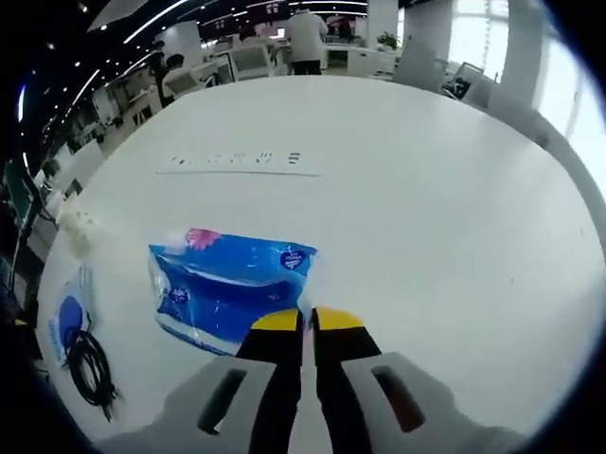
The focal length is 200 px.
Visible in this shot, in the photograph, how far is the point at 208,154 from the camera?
28.7 centimetres

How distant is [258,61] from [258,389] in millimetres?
2327

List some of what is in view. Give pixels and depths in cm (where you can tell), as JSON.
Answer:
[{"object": "blue tissue pack", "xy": [227, 288], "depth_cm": 11.3}, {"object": "wipes pack", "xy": [68, 317]}]

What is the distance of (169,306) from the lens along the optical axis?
0.400 ft

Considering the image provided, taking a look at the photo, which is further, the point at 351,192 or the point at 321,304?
the point at 351,192

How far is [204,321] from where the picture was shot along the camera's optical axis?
122mm

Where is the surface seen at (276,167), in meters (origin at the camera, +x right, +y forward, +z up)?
(-0.038, 0.247, 0.072)

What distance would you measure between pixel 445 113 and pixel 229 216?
57.1 cm

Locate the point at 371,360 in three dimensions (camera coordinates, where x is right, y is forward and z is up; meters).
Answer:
(0.024, 0.058, -0.050)

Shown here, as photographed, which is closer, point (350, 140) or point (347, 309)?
point (347, 309)

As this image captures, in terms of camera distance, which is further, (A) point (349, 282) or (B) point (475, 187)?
(B) point (475, 187)

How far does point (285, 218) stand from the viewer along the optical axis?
0.642ft

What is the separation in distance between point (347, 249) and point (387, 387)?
0.129m

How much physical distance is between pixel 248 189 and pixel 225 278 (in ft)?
0.448

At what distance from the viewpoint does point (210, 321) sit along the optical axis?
0.122 metres

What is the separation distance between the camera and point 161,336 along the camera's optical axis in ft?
0.407

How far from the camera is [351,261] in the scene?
0.163 m

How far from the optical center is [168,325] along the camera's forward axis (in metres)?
0.128
